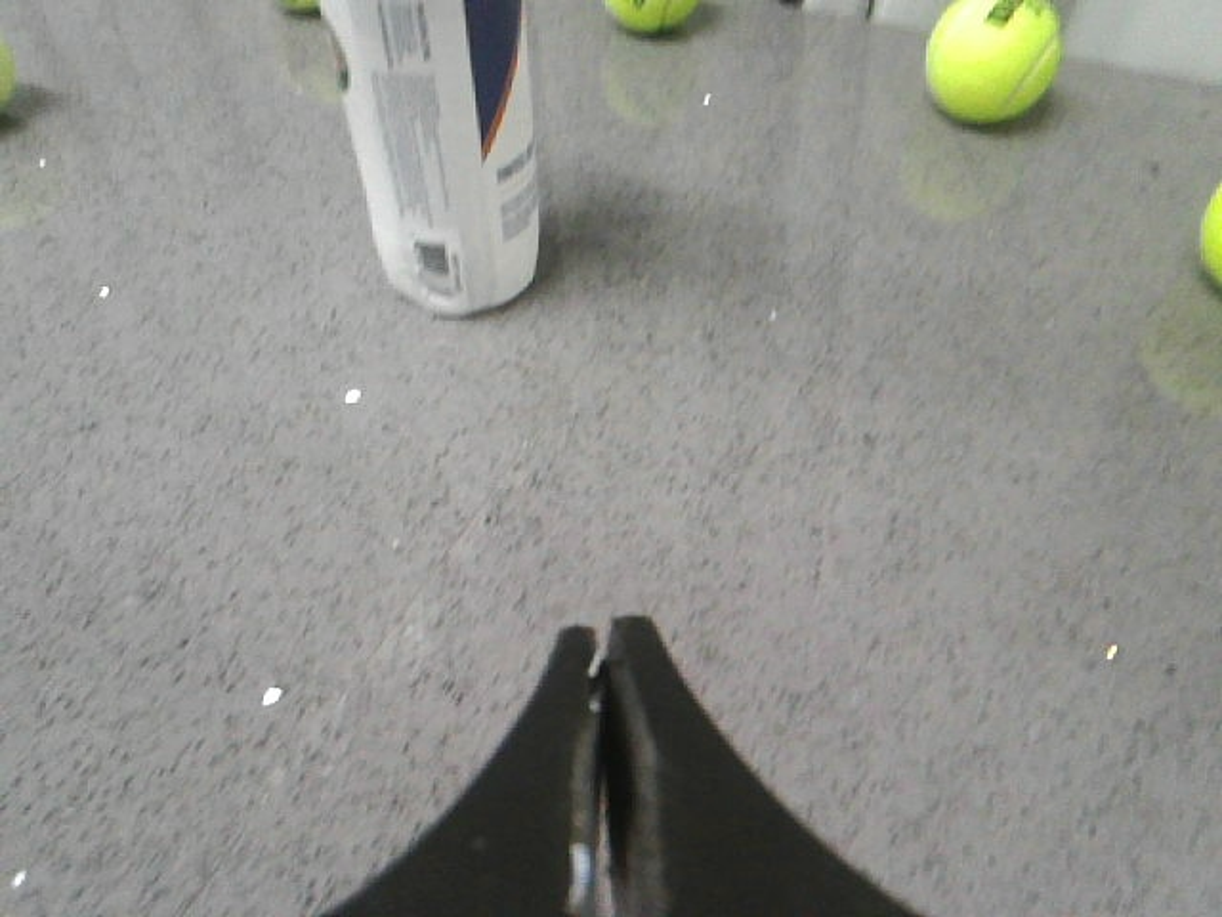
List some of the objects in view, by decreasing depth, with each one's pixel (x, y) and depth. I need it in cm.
1. yellow-green tennis ball: [988, 62], 49.7 cm
2. yellow-green tennis ball: [1211, 226], 41.9 cm
3. white bottle: [438, 104], 35.0 cm

